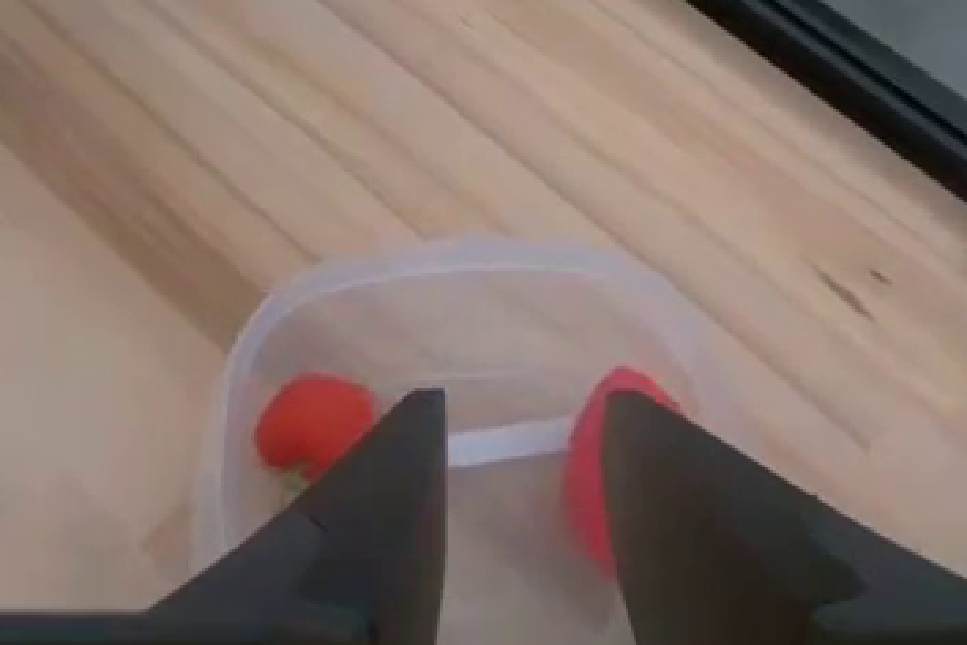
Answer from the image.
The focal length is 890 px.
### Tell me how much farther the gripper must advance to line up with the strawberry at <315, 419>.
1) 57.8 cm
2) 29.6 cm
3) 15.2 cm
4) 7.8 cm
3

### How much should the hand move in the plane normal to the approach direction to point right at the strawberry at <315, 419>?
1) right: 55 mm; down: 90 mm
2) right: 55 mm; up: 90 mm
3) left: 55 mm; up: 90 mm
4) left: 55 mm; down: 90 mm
4

